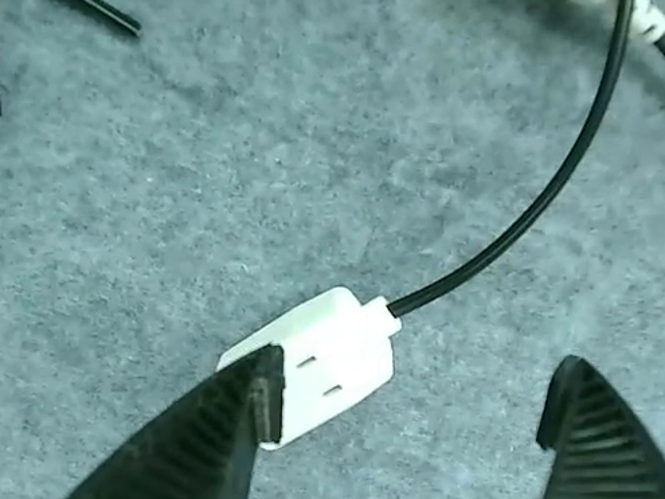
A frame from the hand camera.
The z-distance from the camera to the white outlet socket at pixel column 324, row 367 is 170 mm.
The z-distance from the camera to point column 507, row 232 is 160 mm.
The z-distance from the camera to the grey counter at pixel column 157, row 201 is 178 mm.
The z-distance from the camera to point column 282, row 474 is 207 mm.
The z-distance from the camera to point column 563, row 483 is 89 mm.
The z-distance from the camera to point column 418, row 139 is 170 mm.
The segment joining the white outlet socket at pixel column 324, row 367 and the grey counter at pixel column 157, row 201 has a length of 69 mm.
